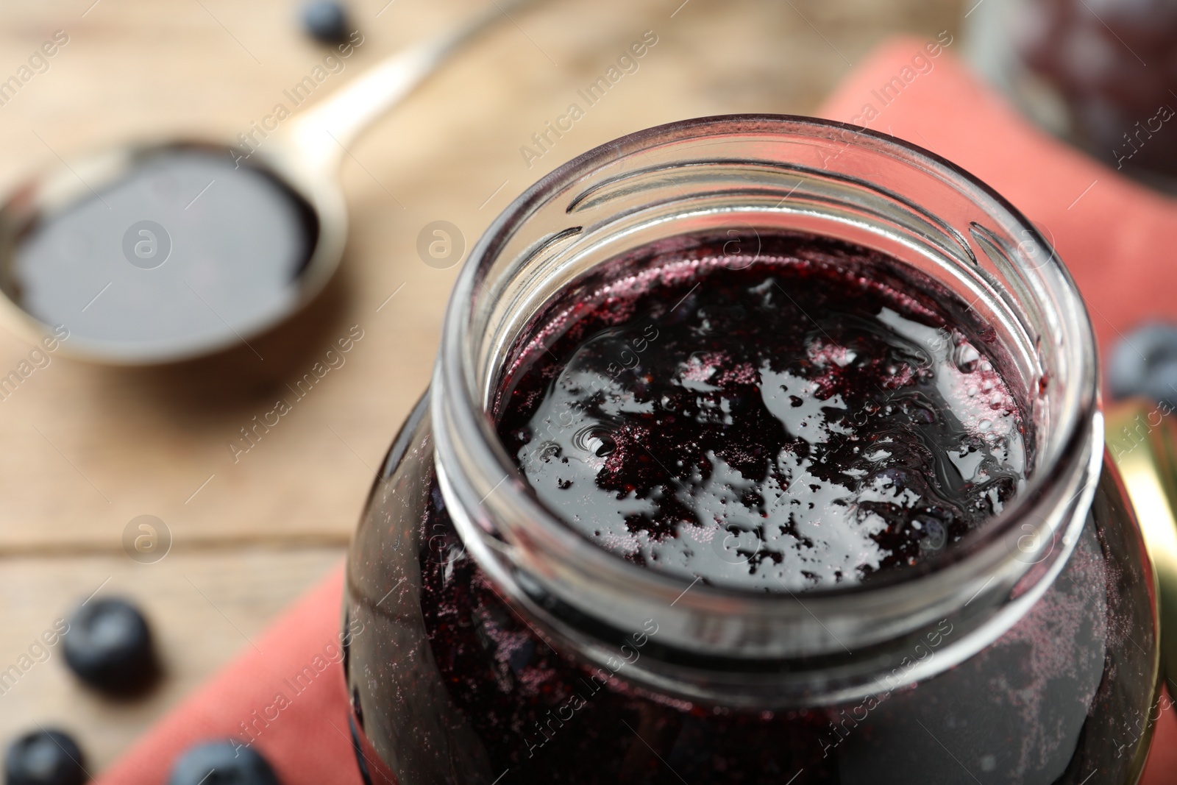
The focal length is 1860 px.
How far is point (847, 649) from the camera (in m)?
0.16
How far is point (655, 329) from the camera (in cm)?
19.2
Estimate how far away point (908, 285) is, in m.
0.20
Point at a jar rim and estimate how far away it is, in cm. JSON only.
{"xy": [545, 529], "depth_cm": 15.5}
